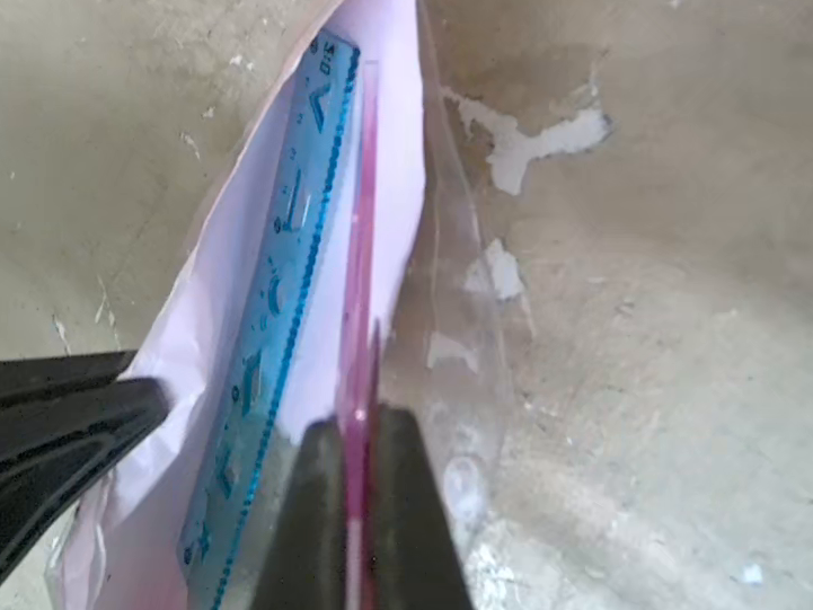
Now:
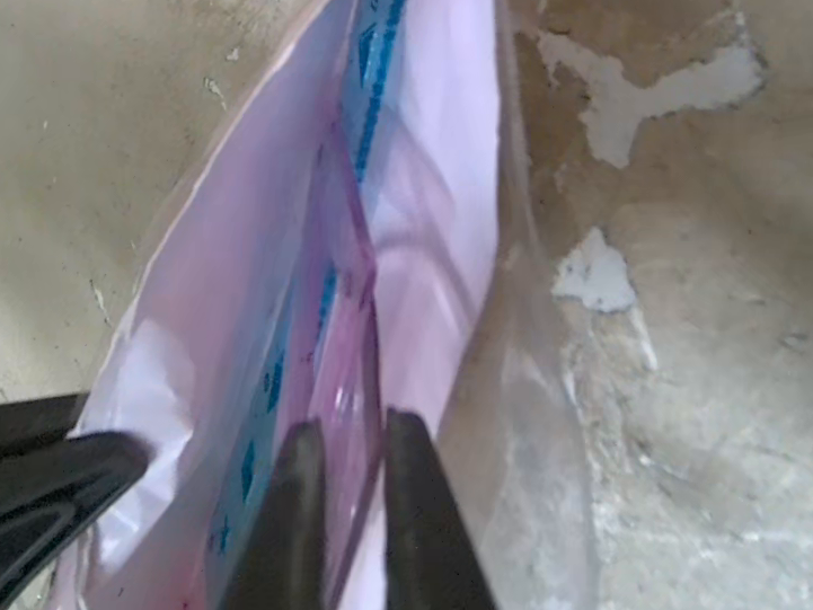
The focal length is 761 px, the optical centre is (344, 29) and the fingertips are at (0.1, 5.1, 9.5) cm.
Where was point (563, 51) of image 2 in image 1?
[476, 111]
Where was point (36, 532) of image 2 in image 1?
[81, 461]
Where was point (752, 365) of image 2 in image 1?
[600, 328]
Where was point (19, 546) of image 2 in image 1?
[65, 473]
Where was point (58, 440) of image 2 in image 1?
[109, 381]
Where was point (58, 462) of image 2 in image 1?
[109, 398]
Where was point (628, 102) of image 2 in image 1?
[520, 147]
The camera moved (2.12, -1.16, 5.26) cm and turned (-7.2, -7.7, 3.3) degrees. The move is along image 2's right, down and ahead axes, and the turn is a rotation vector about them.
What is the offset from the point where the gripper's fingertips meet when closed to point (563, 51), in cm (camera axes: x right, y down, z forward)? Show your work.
Match in image 1: (476, 111)
Lens distortion: small, but non-square pixels can throw off triangulation
Estimated depth ≈ 14.8 cm
Right of the camera = (x - centre x) · depth / focal length = (563 - 344) · 14.8 / 761 = 4.3 cm
Down from the camera = (y - centre y) · depth / focal length = (51 - 29) · 14.8 / 761 = 0.4 cm
Offset = (right, down, depth) - fingertips = (4.3, 0.4, 14.8) - (0.1, 5.1, 9.5) = (4.2, -4.7, 5.3) cm
Would closing now pinch that exact spot? no
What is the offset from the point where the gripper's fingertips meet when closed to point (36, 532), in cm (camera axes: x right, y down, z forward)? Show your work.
Match in image 1: (81, 461)
Lens distortion: small
Without the rotation = (81, 461) rotated by (7.2, 7.7, -3.3) degrees = (223, 341)
Shift in y = 341 - 532 = -191 px
Pixels from centre = 341 - 29 = 312 px
Depth = (focal length · move down - pixels from centre · move ahead) / shift = (761 · (-1.16) - 312 · 5.26) / (-191) = (-882.76 - 1641.12) / (-191) = -2523.88 / (-191) = 13.2 cm
Right of the camera ≈ -5.4 cm
Down from the camera ≈ 8.2 cm
Offset = (right, down, depth) - fingertips = (-5.4, 8.2, 13.2) - (0.1, 5.1, 9.5) = (-5.5, 3.1, 3.7) cm
Would closing now pinch that exact spot? no
